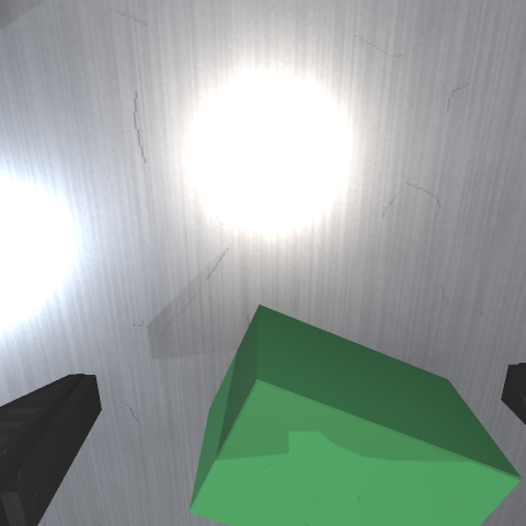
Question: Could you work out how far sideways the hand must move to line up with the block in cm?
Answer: Right by 0.4 cm.

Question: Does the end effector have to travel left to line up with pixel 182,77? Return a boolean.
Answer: True

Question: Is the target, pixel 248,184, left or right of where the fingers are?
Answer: Left.

